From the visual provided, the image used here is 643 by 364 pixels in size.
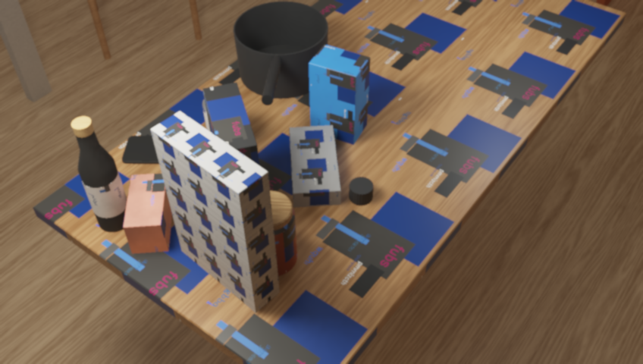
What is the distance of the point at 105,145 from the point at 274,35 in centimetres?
110.9

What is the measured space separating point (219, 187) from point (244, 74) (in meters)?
0.592

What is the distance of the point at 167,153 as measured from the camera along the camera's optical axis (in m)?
0.967

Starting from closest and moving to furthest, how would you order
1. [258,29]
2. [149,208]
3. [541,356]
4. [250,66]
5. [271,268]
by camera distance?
[271,268] → [149,208] → [250,66] → [258,29] → [541,356]

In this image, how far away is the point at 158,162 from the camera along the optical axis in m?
1.308

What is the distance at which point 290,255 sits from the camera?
3.626 feet

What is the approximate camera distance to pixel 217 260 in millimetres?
1067

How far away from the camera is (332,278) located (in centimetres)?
112.5

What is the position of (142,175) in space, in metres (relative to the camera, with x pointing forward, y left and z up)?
(1.193, 0.314, 0.011)

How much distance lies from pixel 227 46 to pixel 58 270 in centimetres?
120.7

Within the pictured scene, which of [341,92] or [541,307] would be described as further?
[541,307]

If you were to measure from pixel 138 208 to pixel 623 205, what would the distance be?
5.478 feet

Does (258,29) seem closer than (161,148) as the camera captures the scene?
No

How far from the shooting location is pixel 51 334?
1891 millimetres

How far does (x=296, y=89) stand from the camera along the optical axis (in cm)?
143.4

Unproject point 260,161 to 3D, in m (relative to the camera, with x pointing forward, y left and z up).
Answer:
(1.315, 0.118, 0.039)

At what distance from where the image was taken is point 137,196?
3.805 ft
